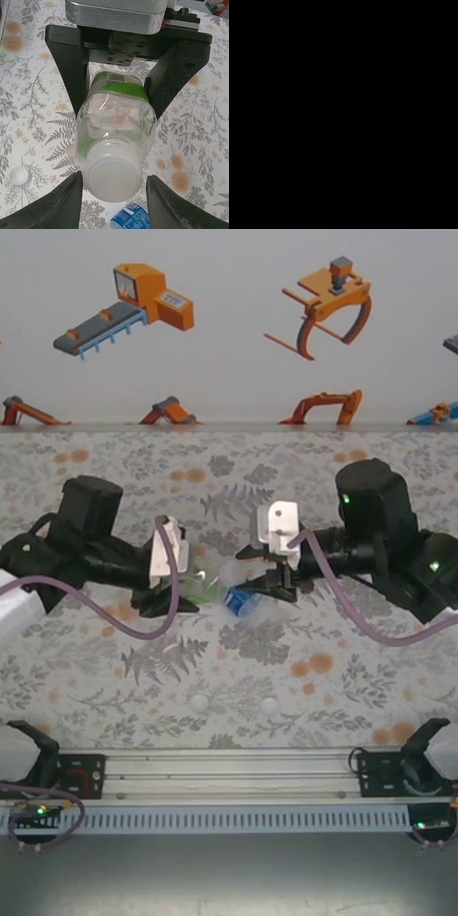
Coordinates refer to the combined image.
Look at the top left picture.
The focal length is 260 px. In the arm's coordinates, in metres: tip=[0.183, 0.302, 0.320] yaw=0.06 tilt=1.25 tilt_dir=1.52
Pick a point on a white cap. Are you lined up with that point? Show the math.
White cap: at (110, 174)
Going straight down, the gripper lands at: (113, 180)
Gap right in the image ~ -0.005 m
Gap up in the image ~ 0.000 m
Image right, in the arm's axes = (cos(yaw), sin(yaw)) = (cos(0.06), sin(0.06)) = (0.998, 0.060)
Image up, in the arm's axes = (-sin(yaw), cos(yaw)) = (-0.060, 0.998)
Move = gap right * image right + gap up * image up = -0.005 * (0.998, 0.060) + 0.000 * (-0.060, 0.998) = (-0.005, 0.000) m
Goal = tip + move = (0.183, 0.302) + (-0.005, 0.000) = (0.178, 0.302) m
Distance to move = sqrt((-0.005)**2 + 0.000**2) = 0.005 m
Lined up (within 0.02 m)? 0.005 < 0.02, so yes
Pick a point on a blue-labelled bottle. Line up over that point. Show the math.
Blue-labelled bottle: at (130, 228)
Going straight down, the gripper lands at: (113, 180)
Gap right in the image ~ 0.101 m
Gap up in the image ~ -0.011 m
Image right, in the arm's axes = (cos(yaw), sin(yaw)) = (cos(0.06), sin(0.06)) = (0.998, 0.060)
Image up, in the arm's axes = (-sin(yaw), cos(yaw)) = (-0.060, 0.998)
Move = gap right * image right + gap up * image up = 0.101 * (0.998, 0.060) + (-0.011) * (-0.060, 0.998) = (0.101, -0.005) m
Goal = tip + move = (0.183, 0.302) + (0.101, -0.005) = (0.284, 0.297) m
Distance to move = sqrt(0.101**2 + (-0.005)**2) = 0.101 m
Lined up already (within 0.02 m)? 0.101 >= 0.02, so no
